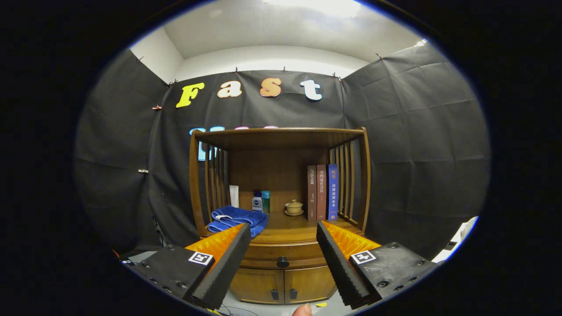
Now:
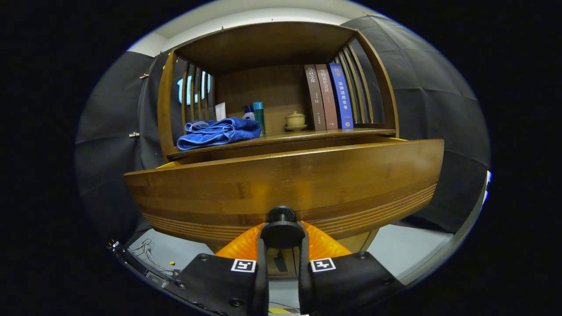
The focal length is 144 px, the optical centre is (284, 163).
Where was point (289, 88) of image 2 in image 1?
[291, 174]
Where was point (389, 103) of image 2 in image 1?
[362, 216]
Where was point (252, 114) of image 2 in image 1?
[260, 199]
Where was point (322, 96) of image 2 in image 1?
[317, 196]
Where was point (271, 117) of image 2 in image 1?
[275, 200]
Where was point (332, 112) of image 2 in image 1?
[322, 207]
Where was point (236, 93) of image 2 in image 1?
[247, 172]
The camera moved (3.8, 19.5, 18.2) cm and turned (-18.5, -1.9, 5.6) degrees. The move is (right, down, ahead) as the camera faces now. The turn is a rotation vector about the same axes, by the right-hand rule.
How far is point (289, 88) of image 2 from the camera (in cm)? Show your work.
Match in image 1: (291, 174)
Lens distortion: too large to triangulate
Depth by eye ≈ 53.5 cm
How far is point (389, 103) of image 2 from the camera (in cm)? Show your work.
Match in image 1: (362, 216)
Lens distortion: too large to triangulate
Depth by eye ≈ 23.3 cm
